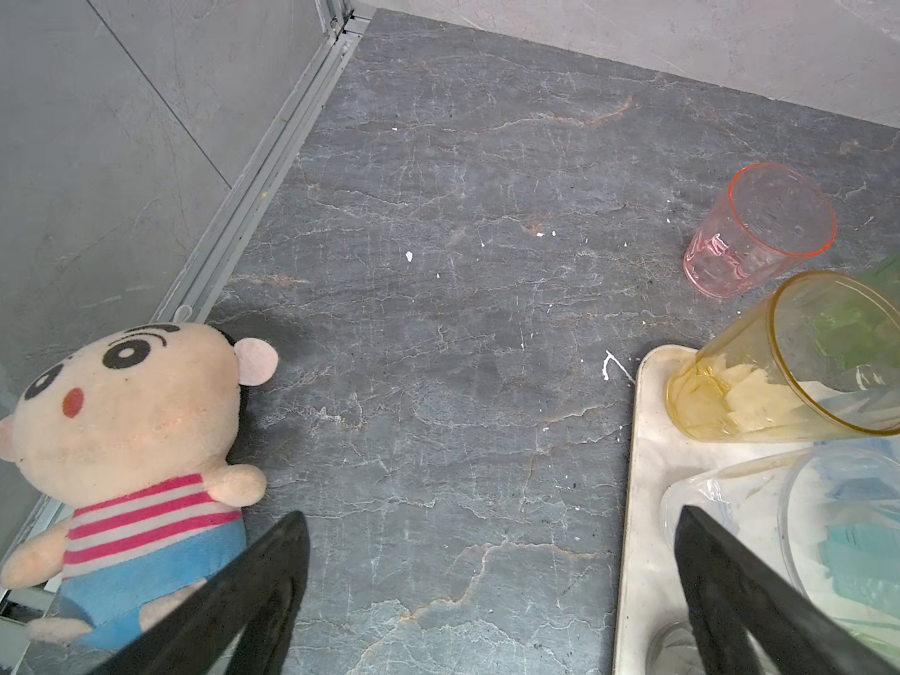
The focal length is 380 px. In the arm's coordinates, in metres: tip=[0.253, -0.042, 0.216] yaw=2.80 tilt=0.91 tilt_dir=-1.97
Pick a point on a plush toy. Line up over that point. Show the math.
Plush toy: at (118, 432)
Spot straight below the gripper: (473, 521)
Error right in the picture ≈ -0.196 m
Error up in the picture ≈ 0.043 m
Picture right, in the arm's axes = (cos(yaw), sin(yaw)) = (cos(2.80), sin(2.80)) = (-0.942, 0.335)
Picture up, in the arm's axes = (-sin(yaw), cos(yaw)) = (-0.335, -0.942)
Move = error right × picture right + error up × picture up = -0.196 × (-0.942, 0.335) + 0.043 × (-0.335, -0.942) = (0.170, -0.106) m
New position = tip + move = (0.253, -0.042) + (0.170, -0.106) = (0.423, -0.148) m
Distance to move = √(0.170² + (-0.106)²) = 0.200 m
Lined up to begin with (within 0.02 m)? 0.200 ≥ 0.02, so no
